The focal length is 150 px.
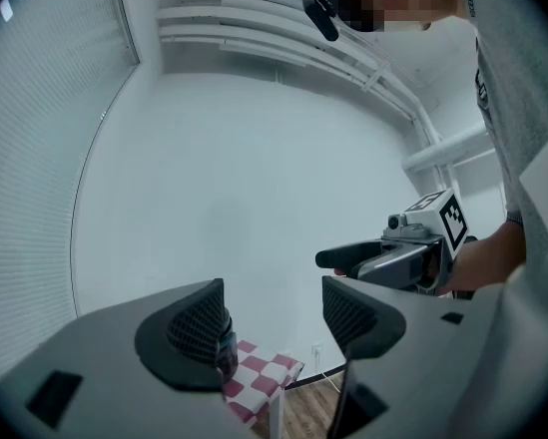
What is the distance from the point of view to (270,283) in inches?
34.23

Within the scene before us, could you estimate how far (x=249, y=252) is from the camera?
86.1 centimetres

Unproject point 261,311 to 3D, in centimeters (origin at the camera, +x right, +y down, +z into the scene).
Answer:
(-7.5, 55.4, 83.2)

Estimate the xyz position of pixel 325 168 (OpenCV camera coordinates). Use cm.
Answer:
(40.2, -39.2, 108.2)

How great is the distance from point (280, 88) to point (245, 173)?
929 millimetres

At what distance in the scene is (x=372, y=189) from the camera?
1.214 metres

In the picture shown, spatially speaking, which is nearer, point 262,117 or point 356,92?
point 262,117

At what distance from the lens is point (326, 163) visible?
1091mm

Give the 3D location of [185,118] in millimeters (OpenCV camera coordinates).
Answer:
(-621, -696, 815)

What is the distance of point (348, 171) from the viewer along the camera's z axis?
115.0cm

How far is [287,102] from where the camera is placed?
106.0cm

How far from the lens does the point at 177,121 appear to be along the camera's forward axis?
79.8 cm

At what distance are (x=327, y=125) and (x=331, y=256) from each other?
53.53 inches

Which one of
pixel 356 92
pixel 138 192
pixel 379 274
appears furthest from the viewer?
pixel 356 92

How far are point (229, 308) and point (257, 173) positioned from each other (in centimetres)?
83.8

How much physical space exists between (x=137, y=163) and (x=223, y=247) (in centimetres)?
77.5

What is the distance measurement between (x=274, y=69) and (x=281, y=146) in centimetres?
96.4

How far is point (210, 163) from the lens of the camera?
0.846 m

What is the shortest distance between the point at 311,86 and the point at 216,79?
0.938m

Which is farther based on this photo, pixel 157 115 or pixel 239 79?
pixel 239 79

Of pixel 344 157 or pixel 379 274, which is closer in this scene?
pixel 379 274

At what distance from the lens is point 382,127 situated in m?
1.426

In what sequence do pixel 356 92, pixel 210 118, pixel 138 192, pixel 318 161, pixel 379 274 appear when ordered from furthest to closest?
pixel 356 92 > pixel 318 161 > pixel 210 118 > pixel 138 192 > pixel 379 274
